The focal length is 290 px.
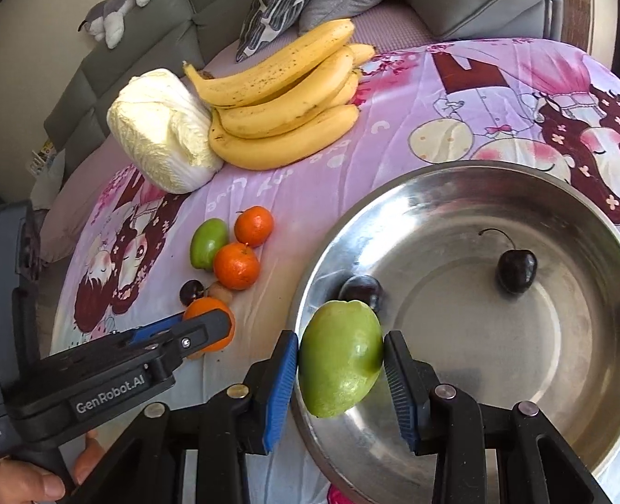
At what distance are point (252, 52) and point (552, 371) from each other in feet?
2.28

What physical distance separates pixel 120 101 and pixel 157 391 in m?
0.27

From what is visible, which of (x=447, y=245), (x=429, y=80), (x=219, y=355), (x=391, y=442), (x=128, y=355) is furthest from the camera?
(x=429, y=80)

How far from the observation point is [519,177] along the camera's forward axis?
0.483 feet

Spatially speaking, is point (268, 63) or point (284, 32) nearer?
point (268, 63)

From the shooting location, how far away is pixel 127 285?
0.34 meters

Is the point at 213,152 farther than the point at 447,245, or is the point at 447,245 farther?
the point at 213,152

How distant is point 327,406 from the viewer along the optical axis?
0.335ft

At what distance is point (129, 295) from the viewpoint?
1.078 ft

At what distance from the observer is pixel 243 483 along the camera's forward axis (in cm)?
4.7

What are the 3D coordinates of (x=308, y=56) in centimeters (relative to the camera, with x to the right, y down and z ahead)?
(-0.6, -19.1, 23.1)

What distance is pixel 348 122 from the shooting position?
0.898 feet

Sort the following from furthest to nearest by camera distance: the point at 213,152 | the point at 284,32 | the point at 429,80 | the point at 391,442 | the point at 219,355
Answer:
1. the point at 284,32
2. the point at 213,152
3. the point at 429,80
4. the point at 219,355
5. the point at 391,442

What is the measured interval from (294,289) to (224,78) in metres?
0.22

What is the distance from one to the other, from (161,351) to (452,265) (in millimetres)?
178

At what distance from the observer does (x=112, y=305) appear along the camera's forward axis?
0.34 meters

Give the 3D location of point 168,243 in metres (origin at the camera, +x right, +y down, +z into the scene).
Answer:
(-0.178, -0.012, 0.326)

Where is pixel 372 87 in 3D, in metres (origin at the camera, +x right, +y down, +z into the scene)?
(0.072, -0.205, 0.303)

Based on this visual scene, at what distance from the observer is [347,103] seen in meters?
0.31

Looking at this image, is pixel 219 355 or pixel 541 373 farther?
pixel 219 355

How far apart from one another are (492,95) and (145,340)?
358mm

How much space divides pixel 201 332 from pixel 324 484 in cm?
12.5

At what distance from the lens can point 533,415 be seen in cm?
5.3
